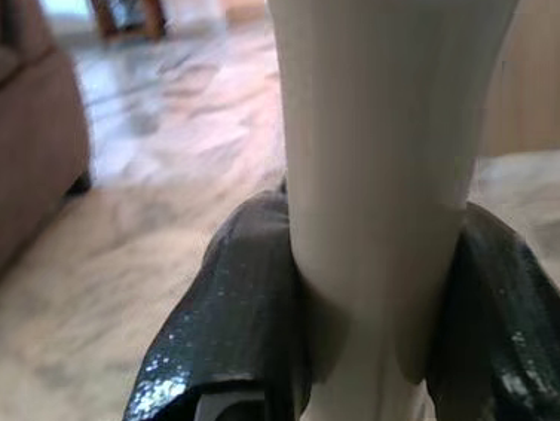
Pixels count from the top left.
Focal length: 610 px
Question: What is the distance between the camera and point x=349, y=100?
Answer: 6 cm.

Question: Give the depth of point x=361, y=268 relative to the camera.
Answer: 7 cm.

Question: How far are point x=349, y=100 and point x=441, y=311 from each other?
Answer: 3 cm.

